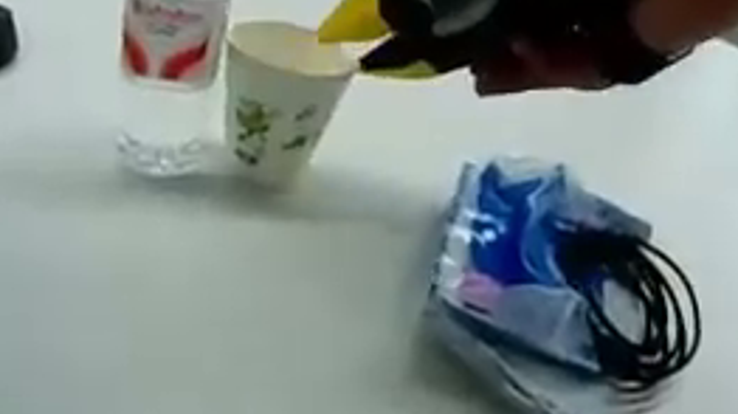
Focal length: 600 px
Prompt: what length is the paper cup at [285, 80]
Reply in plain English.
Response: It comes to about 3.6 in.

